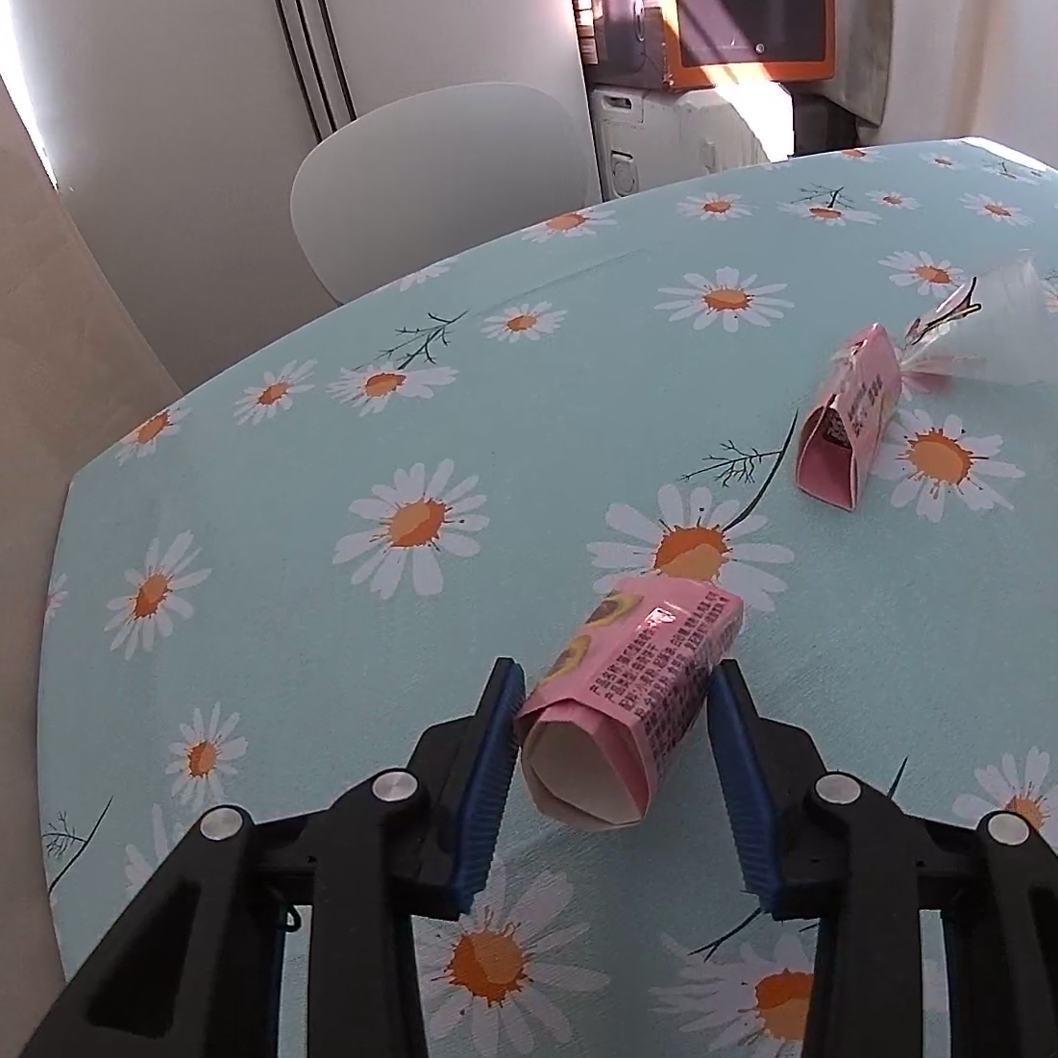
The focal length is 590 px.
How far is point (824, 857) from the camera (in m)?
0.068
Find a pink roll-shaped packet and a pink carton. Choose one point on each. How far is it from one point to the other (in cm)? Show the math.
Pink roll-shaped packet: pixel (601, 729), depth ~ 9.8 cm
Pink carton: pixel (841, 434), depth ~ 17.8 cm
Difference across the image ~ 9.9 cm
Depth difference = 17.8 - 9.8 = 8.0 cm
Straight-line distance = sqrt(difference across the image**2 + depth difference**2) = sqrt(9.9**2 + 8.0**2) = 12.7 cm
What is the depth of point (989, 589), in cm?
16.2
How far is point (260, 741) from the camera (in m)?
0.156
